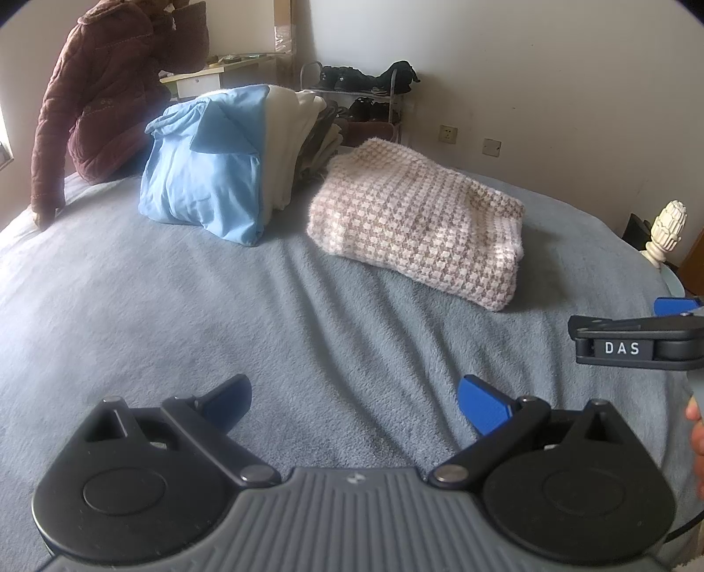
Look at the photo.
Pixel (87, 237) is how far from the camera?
~469 millimetres
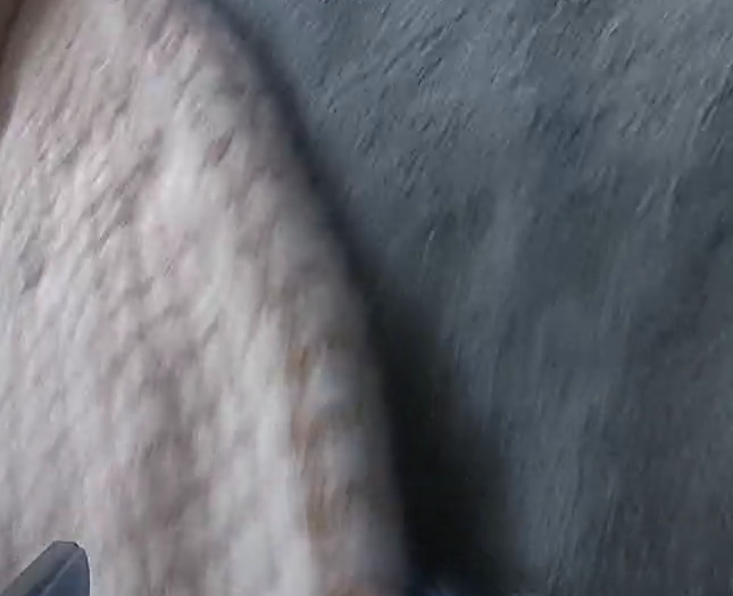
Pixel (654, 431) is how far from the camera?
~125 millimetres
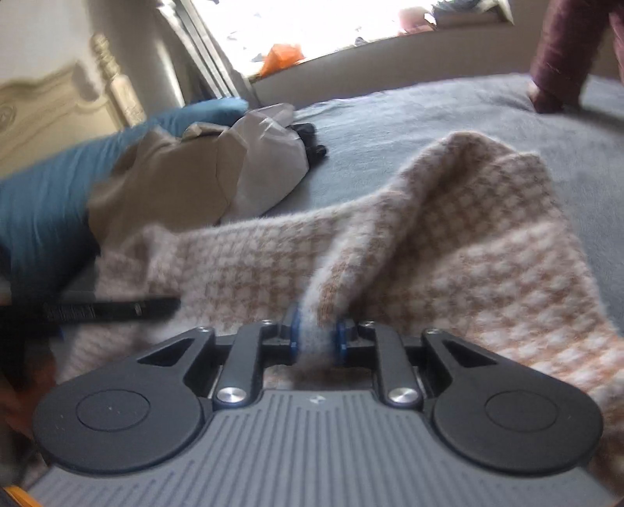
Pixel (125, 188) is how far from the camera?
~364 millimetres
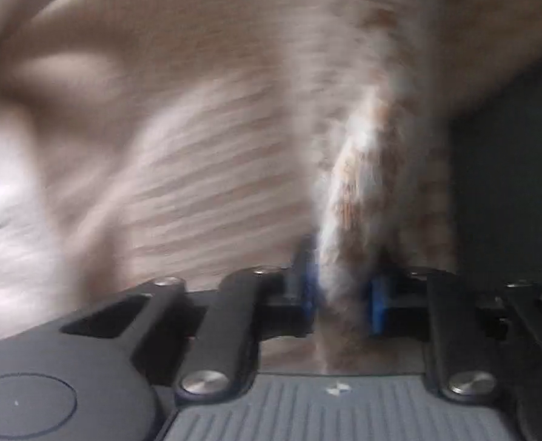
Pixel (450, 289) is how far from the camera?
~85 millimetres
